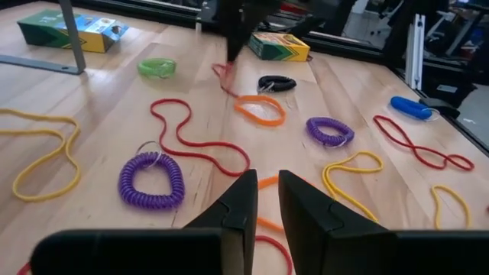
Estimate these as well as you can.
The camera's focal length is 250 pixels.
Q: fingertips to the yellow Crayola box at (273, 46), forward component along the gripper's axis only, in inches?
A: About 14.2 in along the axis.
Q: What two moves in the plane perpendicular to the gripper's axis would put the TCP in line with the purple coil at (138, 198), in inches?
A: The gripper should go 3.3 in left and 1.5 in down.
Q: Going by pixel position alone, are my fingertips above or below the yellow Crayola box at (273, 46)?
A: In the image, the fingertips are below the yellow Crayola box at (273, 46).
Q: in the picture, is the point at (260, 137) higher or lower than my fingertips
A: In the picture, the point at (260, 137) appears higher than the fingertips.
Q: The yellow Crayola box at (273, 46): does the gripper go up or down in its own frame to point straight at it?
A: It's up in the gripper's frame.
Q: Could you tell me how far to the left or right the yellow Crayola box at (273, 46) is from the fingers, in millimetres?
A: Around 36 mm right.
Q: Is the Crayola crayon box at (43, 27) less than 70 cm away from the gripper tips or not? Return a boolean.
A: True
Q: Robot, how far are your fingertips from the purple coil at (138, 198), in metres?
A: Something like 0.103 m.
